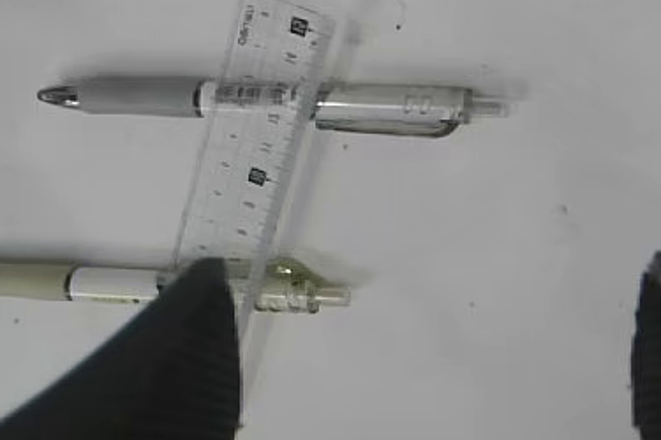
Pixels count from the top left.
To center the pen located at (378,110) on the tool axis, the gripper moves 1.3 cm to the left and 3.8 cm down.
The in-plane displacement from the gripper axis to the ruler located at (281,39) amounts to 4.3 cm to the left and 2.1 cm down.
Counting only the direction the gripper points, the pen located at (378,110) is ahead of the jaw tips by 13.6 cm.
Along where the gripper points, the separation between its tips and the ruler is 15.3 cm.
